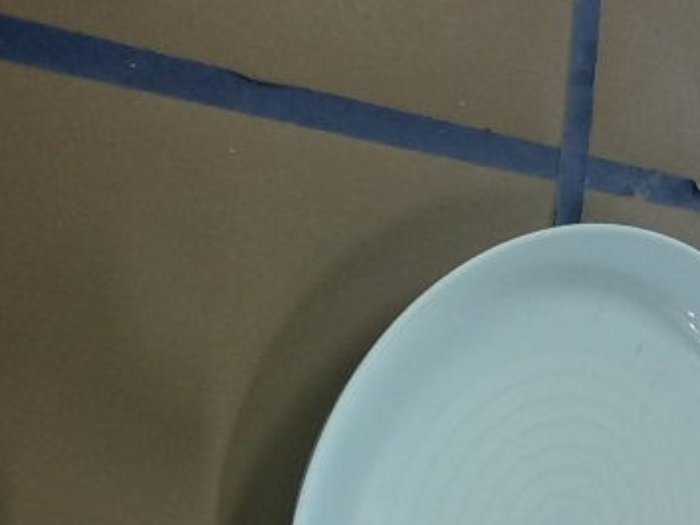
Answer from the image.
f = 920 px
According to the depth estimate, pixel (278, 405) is 23 cm from the camera.
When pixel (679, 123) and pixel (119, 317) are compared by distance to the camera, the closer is pixel (119, 317).
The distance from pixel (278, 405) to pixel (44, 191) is 7 cm.
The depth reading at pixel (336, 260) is 23 cm.
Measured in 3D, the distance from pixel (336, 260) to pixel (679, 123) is 12 cm.
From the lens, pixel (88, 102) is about 21 cm away.
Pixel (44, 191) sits 21 cm from the camera.
